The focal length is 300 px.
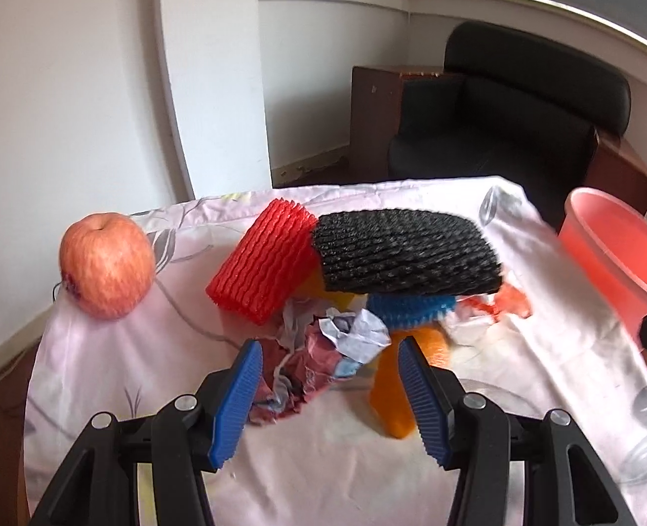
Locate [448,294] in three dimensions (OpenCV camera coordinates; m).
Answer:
(0.061, 0.015, 0.140)

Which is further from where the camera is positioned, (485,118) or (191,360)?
(485,118)

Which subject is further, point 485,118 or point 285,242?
point 485,118

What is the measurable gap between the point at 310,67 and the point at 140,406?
1.291 metres

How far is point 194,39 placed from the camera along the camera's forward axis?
561 mm

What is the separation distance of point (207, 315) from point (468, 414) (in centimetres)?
18.3

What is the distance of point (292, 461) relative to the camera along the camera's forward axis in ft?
0.438

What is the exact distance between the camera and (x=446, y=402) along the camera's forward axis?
2.92 inches

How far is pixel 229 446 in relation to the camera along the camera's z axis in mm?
72

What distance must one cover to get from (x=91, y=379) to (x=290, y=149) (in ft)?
4.107

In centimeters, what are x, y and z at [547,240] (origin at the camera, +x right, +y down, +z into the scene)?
(23.0, -2.5, 25.1)

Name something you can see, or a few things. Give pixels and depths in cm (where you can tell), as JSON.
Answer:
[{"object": "blue foam net", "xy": [406, 310]}, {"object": "black foam net", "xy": [406, 251]}, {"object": "desk", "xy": [88, 377], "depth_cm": 15.7}, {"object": "orange peel", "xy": [391, 394], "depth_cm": 15.0}, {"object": "red foam fruit net", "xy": [263, 261]}, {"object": "apple", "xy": [107, 264], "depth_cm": 17.0}]

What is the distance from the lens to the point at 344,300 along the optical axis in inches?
6.82

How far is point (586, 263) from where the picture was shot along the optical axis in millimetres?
215

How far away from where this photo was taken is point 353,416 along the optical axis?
15.4 cm

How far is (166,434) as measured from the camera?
0.195 ft

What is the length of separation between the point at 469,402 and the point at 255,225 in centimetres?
17.9
